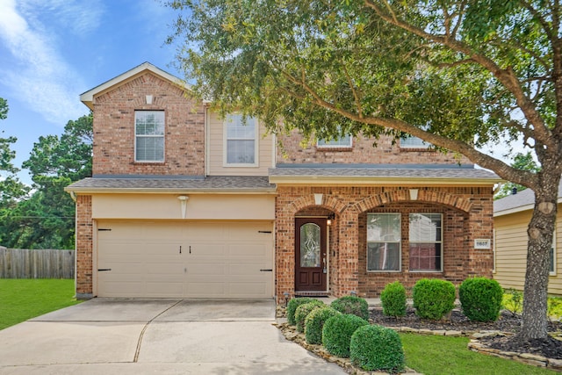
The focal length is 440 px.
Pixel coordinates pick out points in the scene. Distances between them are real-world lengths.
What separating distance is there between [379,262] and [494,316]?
13.6ft

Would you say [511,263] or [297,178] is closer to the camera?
[297,178]

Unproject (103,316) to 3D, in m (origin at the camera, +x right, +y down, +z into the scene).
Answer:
(-3.85, 2.80, 9.58)

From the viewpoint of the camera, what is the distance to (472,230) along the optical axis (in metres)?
11.6

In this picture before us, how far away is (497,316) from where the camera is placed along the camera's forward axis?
868 cm

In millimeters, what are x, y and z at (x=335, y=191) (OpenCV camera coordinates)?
(1408, 92, 11523)

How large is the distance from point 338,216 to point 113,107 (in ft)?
23.6

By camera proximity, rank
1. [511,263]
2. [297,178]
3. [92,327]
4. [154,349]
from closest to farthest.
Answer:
[154,349] < [92,327] < [297,178] < [511,263]

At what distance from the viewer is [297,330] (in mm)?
7941

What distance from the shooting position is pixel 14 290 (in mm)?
15016

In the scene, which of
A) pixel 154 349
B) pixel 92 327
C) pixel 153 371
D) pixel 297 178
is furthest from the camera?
pixel 297 178

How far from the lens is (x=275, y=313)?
9992mm

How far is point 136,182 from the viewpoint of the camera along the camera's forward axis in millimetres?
12352

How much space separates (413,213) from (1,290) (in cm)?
1378

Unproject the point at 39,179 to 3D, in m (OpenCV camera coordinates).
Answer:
(-14.71, -0.48, 26.88)

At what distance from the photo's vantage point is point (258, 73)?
24.5 feet

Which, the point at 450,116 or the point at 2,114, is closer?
the point at 450,116

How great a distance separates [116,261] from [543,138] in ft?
35.2

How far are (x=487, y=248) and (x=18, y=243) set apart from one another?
25.7 metres

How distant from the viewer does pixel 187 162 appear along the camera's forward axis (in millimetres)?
12852

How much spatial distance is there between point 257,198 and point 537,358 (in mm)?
7556

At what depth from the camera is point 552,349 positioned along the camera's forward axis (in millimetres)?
6590

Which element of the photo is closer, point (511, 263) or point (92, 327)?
point (92, 327)
